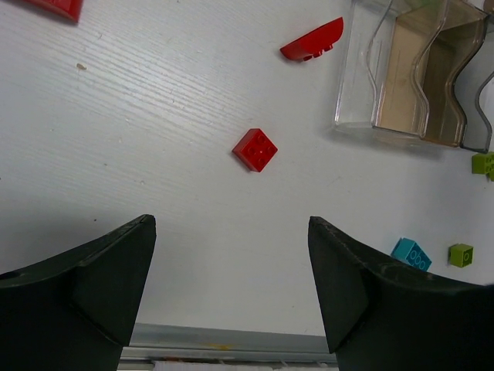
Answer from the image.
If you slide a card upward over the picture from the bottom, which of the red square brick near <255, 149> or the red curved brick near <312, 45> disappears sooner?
the red square brick
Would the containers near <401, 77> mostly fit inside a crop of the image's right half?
yes
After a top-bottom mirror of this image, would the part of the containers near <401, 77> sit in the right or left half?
right
